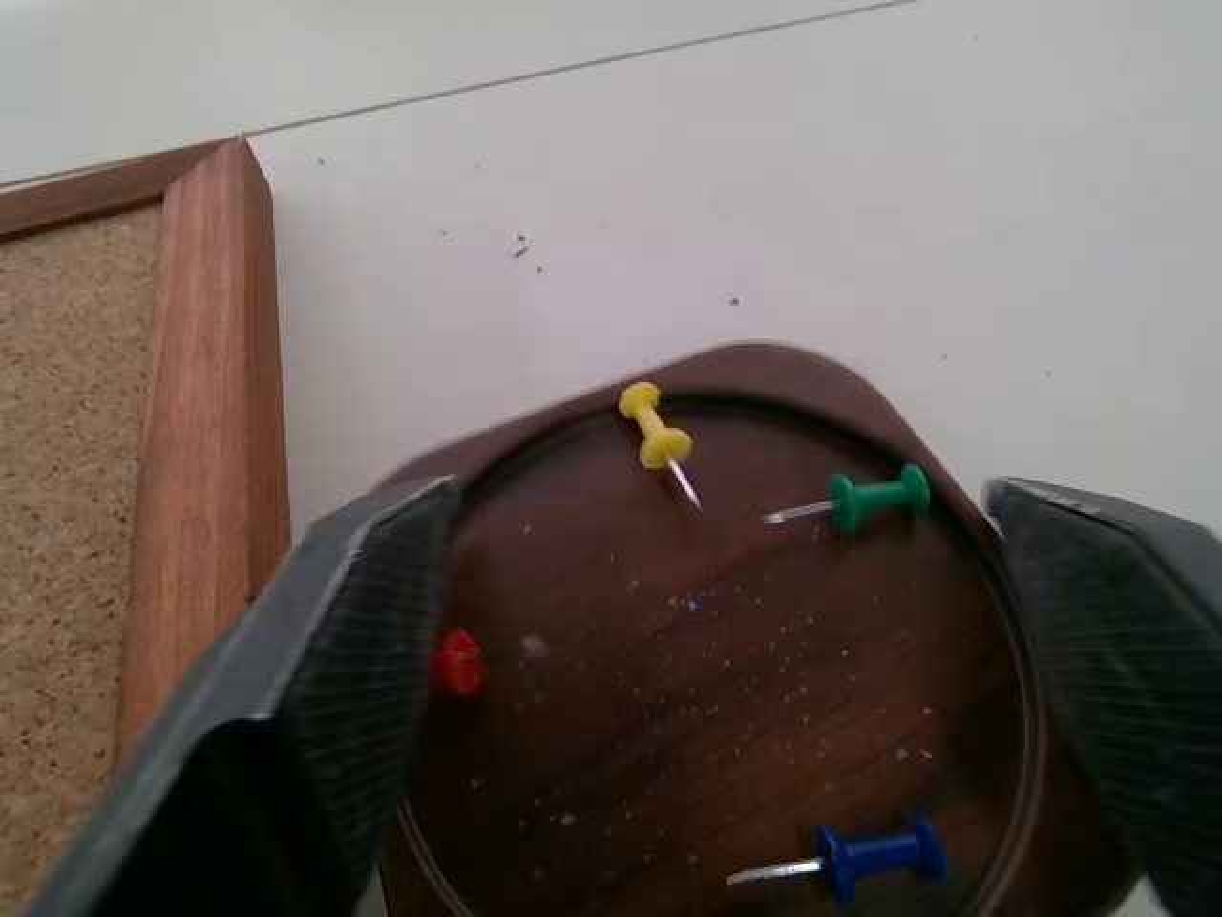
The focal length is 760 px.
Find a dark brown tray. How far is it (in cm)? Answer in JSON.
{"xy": [846, 686], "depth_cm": 10.7}
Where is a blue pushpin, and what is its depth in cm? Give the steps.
Position in the image: (846, 860)
Edges: (729, 876), (944, 853)
Size in the image = √((944 − 729)² + (876 − 853)²) = 216 px
Physical size ≈ 2.7 cm
Depth = focal length × physical size ÷ size in the image = 760 × 2.7 ÷ 216 = 9.5 cm
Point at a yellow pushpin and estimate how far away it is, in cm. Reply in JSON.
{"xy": [669, 447], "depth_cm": 12.9}
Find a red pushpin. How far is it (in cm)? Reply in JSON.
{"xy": [455, 669], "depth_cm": 10.7}
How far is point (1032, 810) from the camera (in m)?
0.096
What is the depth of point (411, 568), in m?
0.089
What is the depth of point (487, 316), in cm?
16.3
